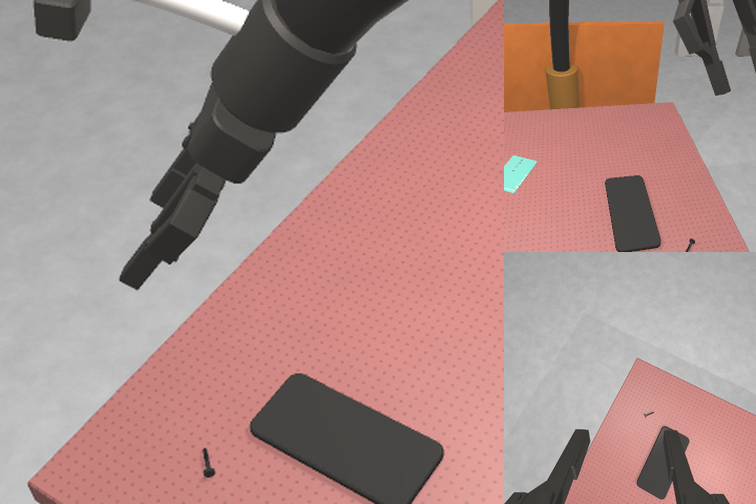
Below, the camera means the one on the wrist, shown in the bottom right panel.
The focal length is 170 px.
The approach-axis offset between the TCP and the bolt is 23.2 cm.
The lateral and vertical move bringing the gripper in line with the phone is 5.1 cm to the right and 25.8 cm down.
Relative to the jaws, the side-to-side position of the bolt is 3.1 cm to the right.
